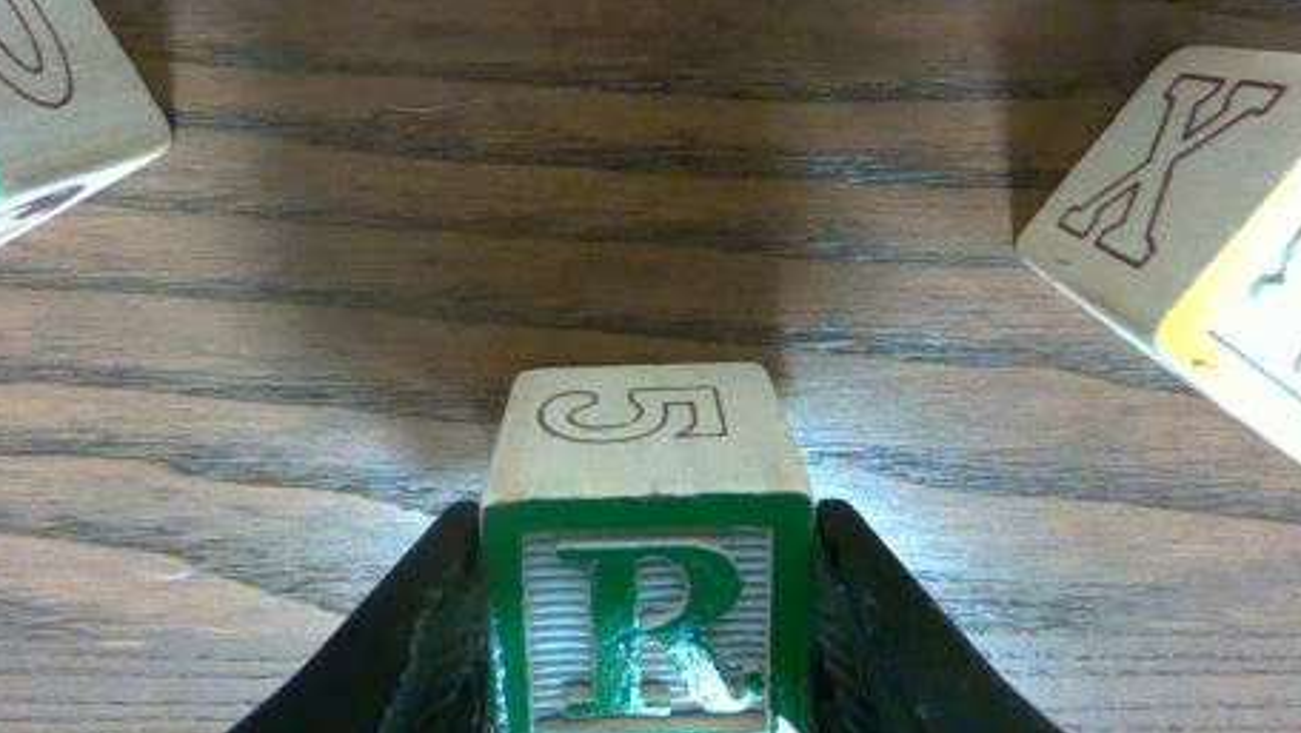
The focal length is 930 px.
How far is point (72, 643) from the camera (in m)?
0.12
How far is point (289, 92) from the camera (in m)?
0.10
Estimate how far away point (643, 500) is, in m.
0.08
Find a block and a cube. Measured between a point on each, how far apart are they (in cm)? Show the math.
Block: at (646, 517), depth ≈ 8.3 cm
Cube: at (1288, 226), depth ≈ 7.6 cm
Gap across the image ≈ 5.9 cm
Depth gap = 8.3 − 7.6 = 0.7 cm
Distance = √(gap across the image² + depth gap²) = √(5.9² + 0.7²) = 5.9 cm
